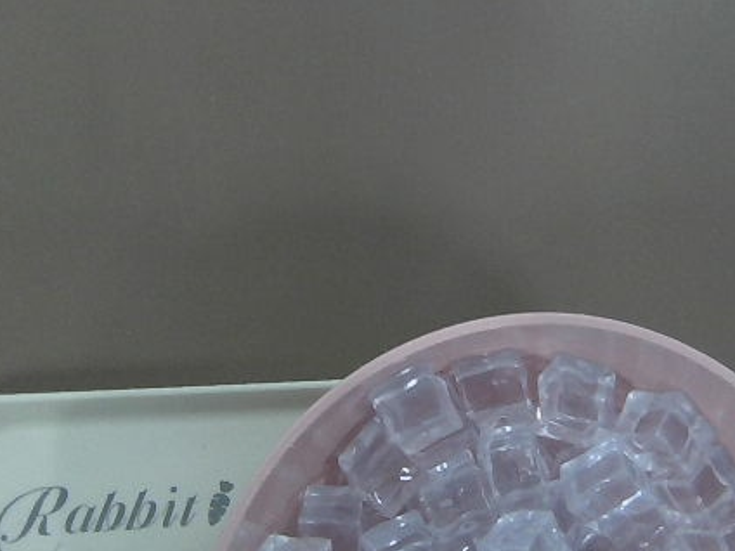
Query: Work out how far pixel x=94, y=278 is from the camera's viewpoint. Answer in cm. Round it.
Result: The camera is 33 cm from pixel x=94, y=278.
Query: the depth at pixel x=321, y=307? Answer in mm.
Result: Somewhere near 329 mm.
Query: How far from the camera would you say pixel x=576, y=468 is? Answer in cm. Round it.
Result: It's 27 cm away.
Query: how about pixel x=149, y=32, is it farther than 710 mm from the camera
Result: no
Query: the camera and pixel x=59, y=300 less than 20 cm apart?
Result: no
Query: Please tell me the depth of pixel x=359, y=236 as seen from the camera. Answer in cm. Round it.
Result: Depth: 33 cm.
